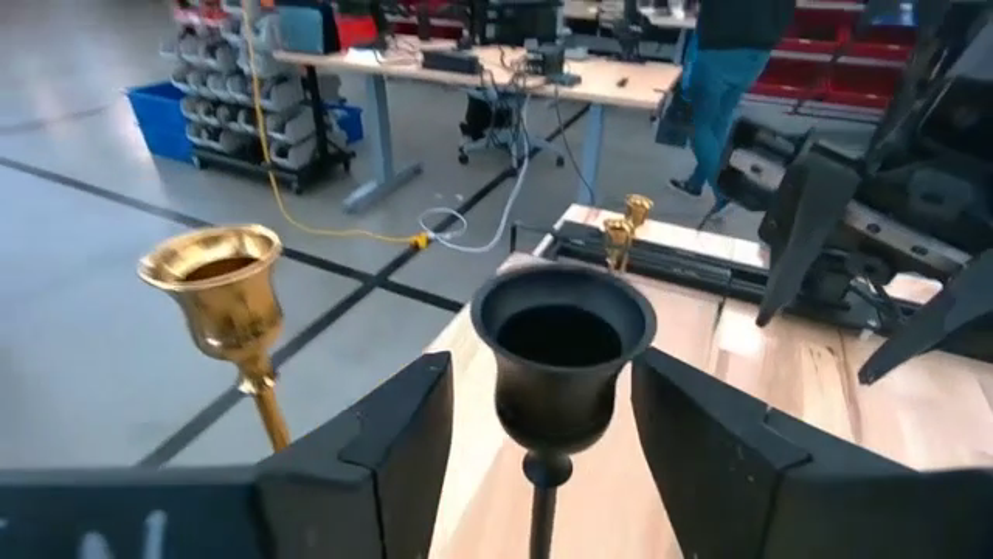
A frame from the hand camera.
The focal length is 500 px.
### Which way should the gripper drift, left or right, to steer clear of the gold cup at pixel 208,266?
right

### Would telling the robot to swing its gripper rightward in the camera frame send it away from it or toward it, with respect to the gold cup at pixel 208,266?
away from it

